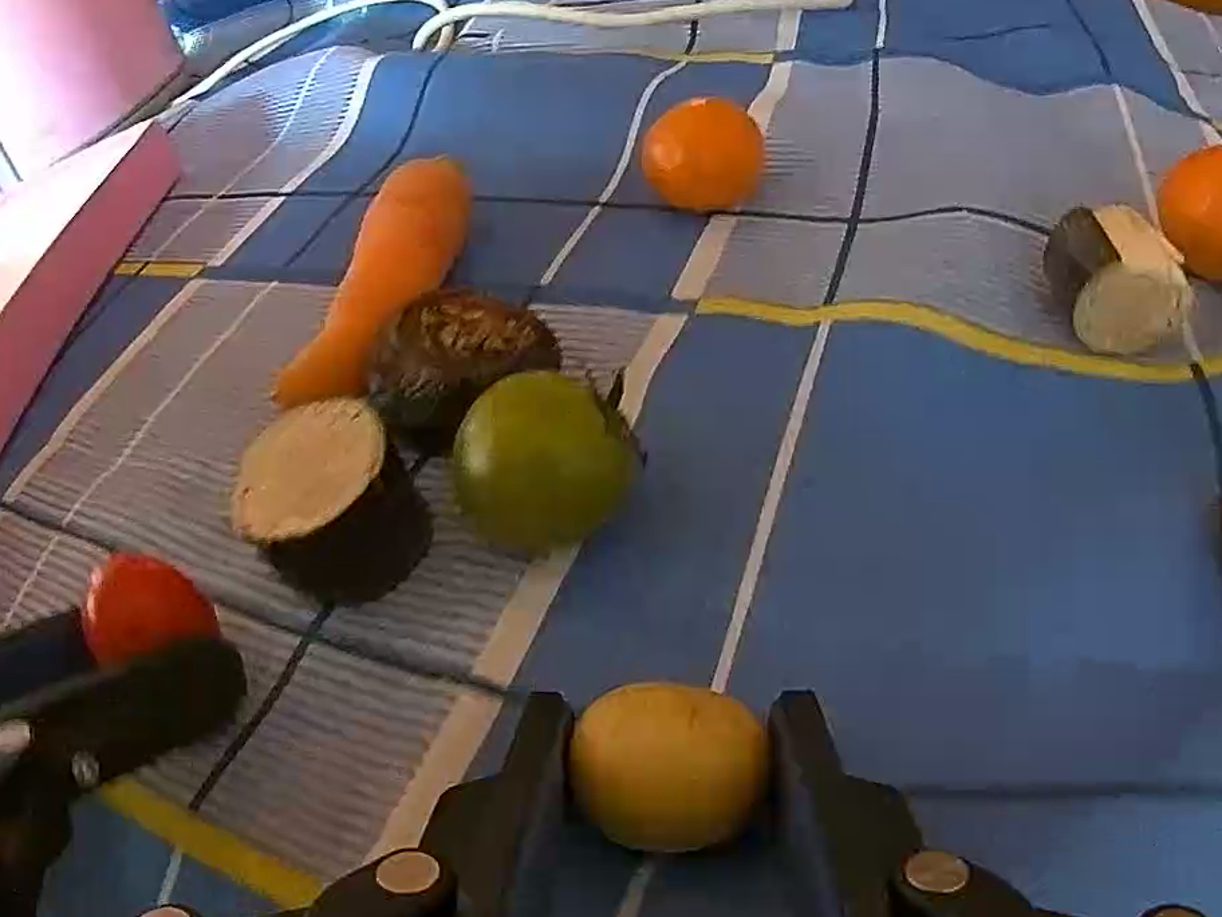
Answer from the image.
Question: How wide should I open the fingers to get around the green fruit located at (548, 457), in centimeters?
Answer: 3.2 cm

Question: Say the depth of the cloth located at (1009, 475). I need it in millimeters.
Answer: 153 mm

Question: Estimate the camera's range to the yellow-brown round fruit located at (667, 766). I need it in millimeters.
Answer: 103 mm

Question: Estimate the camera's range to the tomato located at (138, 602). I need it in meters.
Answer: 0.124 m

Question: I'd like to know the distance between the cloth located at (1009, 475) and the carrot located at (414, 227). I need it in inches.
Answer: 6.2 in

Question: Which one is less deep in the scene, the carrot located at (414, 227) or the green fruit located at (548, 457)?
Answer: The green fruit

